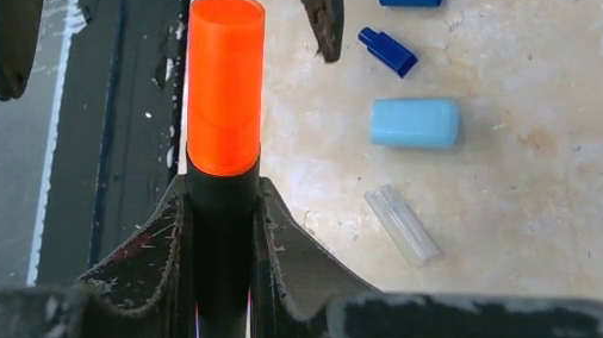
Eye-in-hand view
Q1. What's the overall length of the light-blue cap?
(A) 1.6 in
(B) 0.9 in
(C) 0.5 in
A1. A

Q2. Determine whether the light-blue cap is wider than 0.5 in.
(A) Yes
(B) No
A2. A

